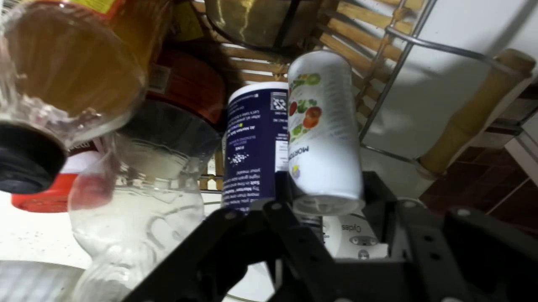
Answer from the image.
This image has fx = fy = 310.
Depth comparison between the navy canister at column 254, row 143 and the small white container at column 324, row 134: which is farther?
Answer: The navy canister
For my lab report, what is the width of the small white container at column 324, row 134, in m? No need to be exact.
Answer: 0.04 m
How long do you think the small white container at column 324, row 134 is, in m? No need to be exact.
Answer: 0.10 m
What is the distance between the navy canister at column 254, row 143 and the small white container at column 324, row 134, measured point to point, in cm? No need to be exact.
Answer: 9 cm
